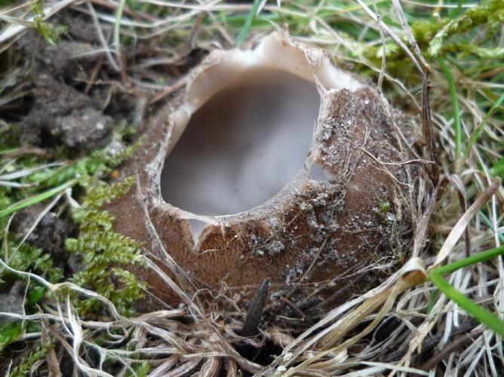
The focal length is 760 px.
Give me the range from the camera to the moss clump at (106,252). Use m.
=> 0.102
Does the moss clump at (106,252) measure less than 0.02 metres from side to side?
=> Yes
What's the depth of the small stick at (256,311) in this frame? Use m.
=> 0.093
What is the Euclidean distance between the small stick at (256,311) and the moss clump at (106,252)? Use m.
=> 0.023
